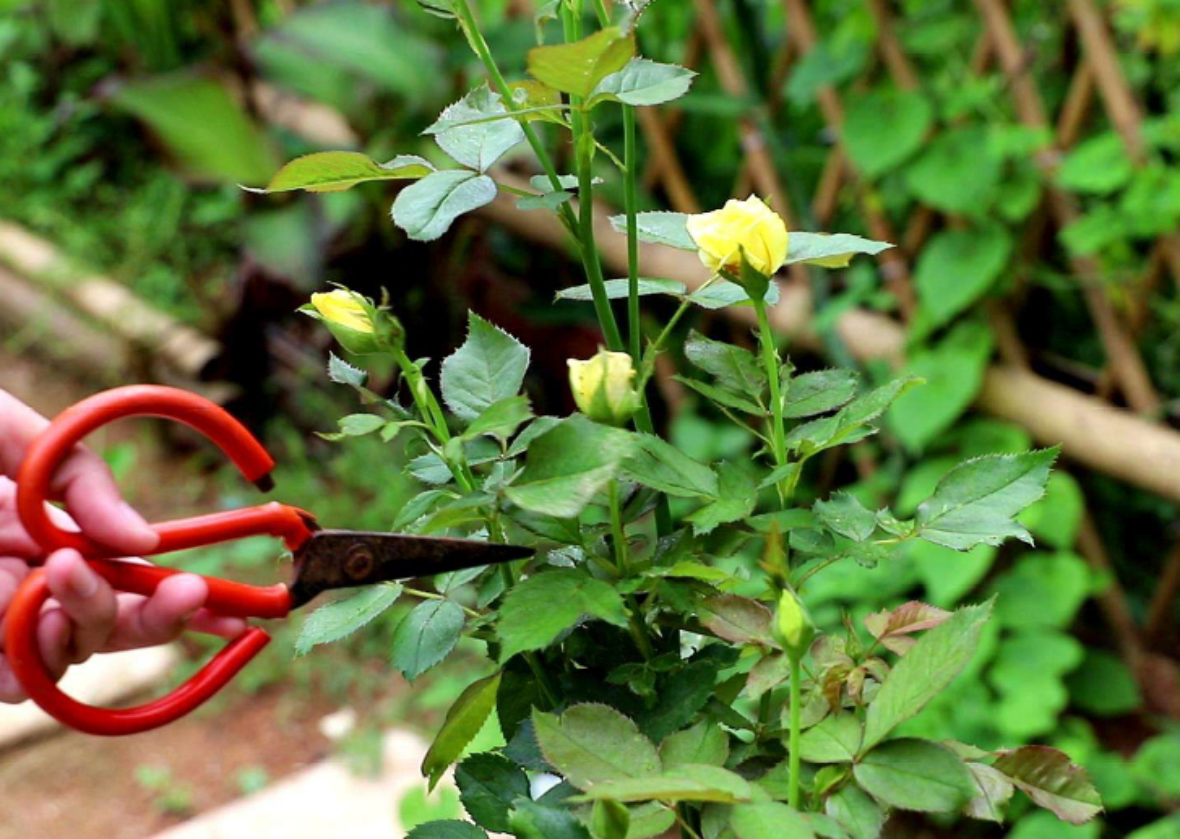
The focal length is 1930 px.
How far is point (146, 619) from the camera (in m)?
0.722
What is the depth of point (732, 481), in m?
0.682
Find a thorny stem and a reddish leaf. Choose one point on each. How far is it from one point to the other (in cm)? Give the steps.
Thorny stem: at (630, 229), depth ≈ 69.7 cm
Reddish leaf: at (1052, 783), depth ≈ 66.4 cm
Offset across the image ≈ 24.2 cm
Depth offset = 69.7 - 66.4 = 3.3 cm
Straight-line distance = √(offset across the image² + depth offset²) = √(24.2² + 3.3²) = 24.4 cm
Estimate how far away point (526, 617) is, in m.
0.639
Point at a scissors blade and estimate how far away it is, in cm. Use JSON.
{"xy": [385, 559], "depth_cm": 73.0}
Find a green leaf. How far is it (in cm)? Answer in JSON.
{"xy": [676, 787], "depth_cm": 59.7}
